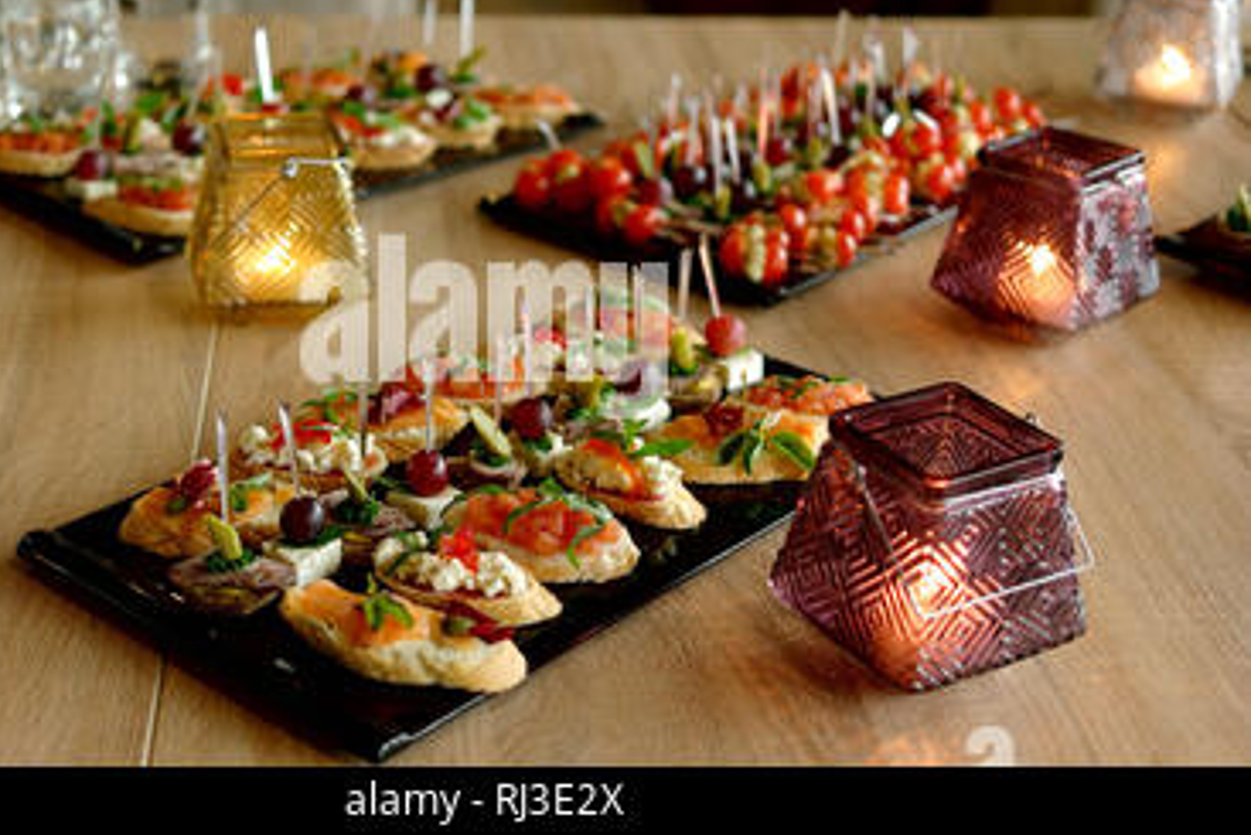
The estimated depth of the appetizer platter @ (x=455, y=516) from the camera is 95.5 centimeters.
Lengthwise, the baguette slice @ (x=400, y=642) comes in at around 8.0 centimeters.
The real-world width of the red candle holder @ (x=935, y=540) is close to 9.6 centimeters.
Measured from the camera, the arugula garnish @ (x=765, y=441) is 101.1 centimeters away.
